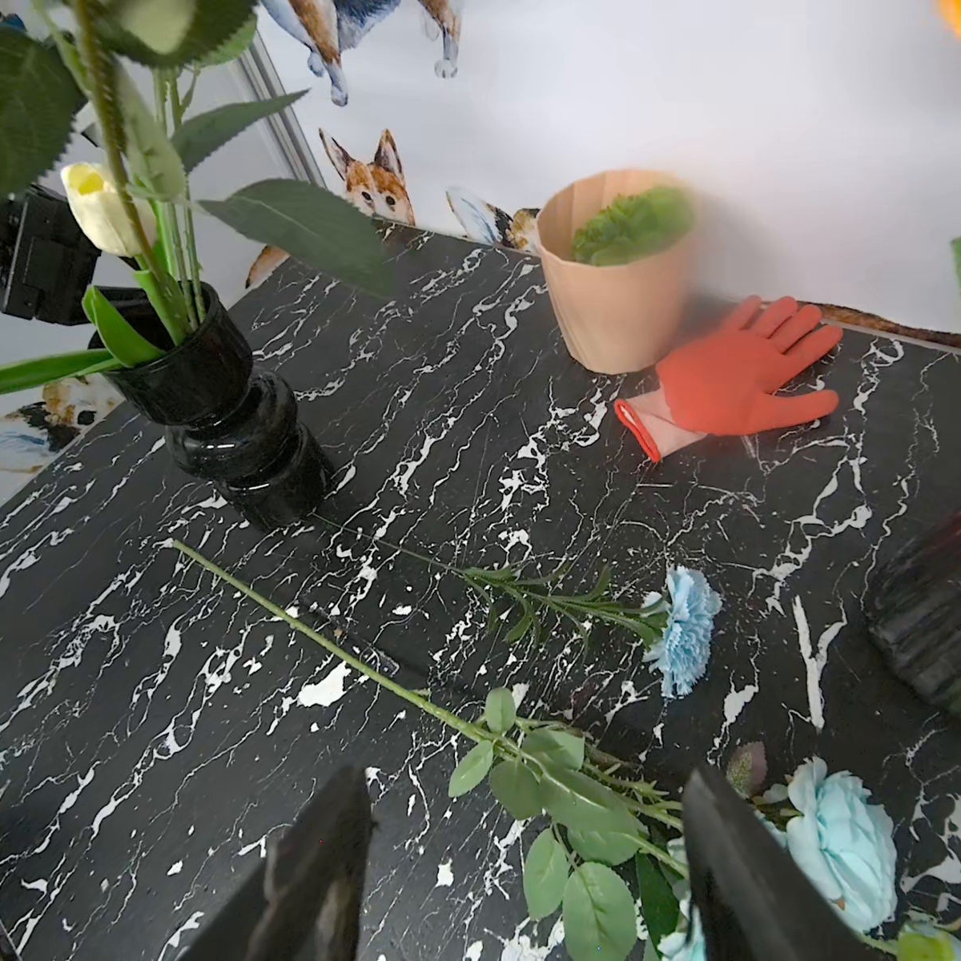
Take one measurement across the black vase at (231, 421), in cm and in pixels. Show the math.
True span: about 17.0 cm
Edges: (171, 347), (307, 514)
Span in pixels = sqrt((307 - 171)^2 + (514 - 347)^2) = 215 px
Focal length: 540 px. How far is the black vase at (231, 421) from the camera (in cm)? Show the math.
Depth = focal length * true span / span in pixels = 540 * 17.0 / 215 = 42.7 cm
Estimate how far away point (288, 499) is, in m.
0.464
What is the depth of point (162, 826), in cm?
36.5
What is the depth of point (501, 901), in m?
0.308
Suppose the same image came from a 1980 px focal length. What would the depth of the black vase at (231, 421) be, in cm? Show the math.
Depth = focal length * true span / span in pixels = 1980 * 17.0 / 215 = 156.6 cm
